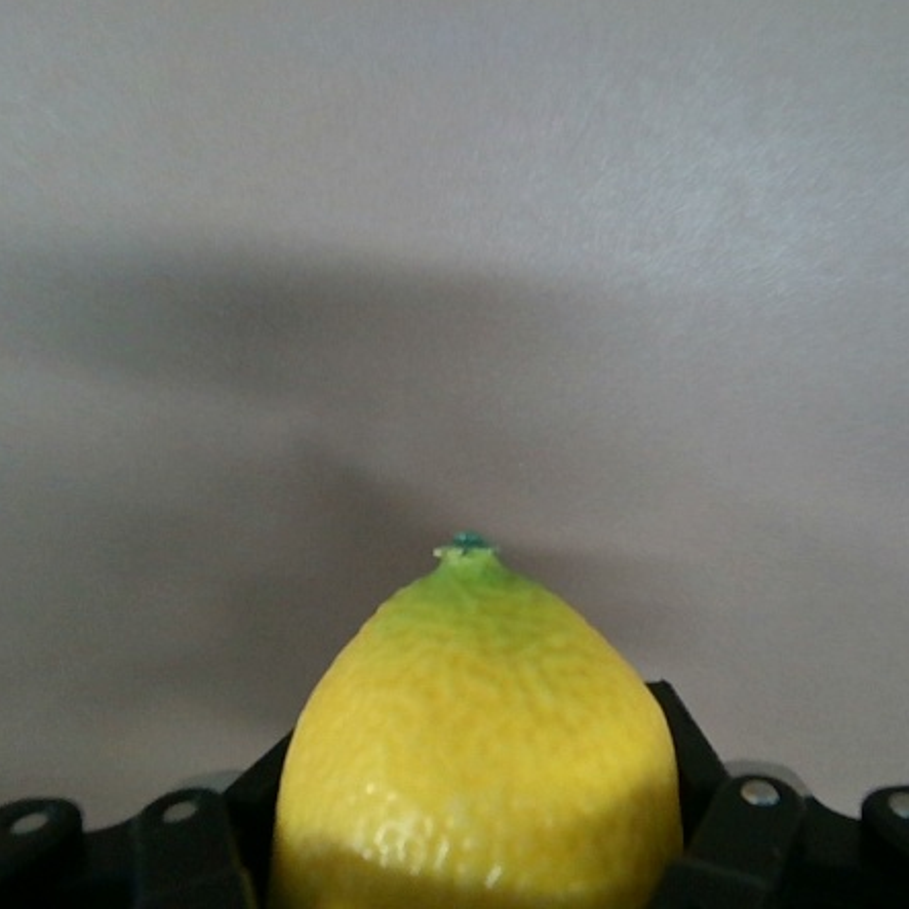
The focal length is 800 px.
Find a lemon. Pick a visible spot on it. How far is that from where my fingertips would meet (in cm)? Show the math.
Where the fingertips would meet: pixel (504, 708), depth: about 16.4 cm
Lemon: pixel (481, 756), depth: about 10.3 cm
Ahead = object depth - fingertip depth = 10.3 - 16.4 = -6.1 cm
Right of the fingertips: about 0.1 cm
Down from the fingertips: about -1.6 cm
Total distance = sqrt(ahead^2 + right^2 + down^2) = sqrt((-6.1)^2 + 0.1^2 + (-1.6)^2) = 6.3 cm
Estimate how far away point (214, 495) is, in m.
0.215
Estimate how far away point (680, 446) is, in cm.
21.6
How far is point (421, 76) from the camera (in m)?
0.196
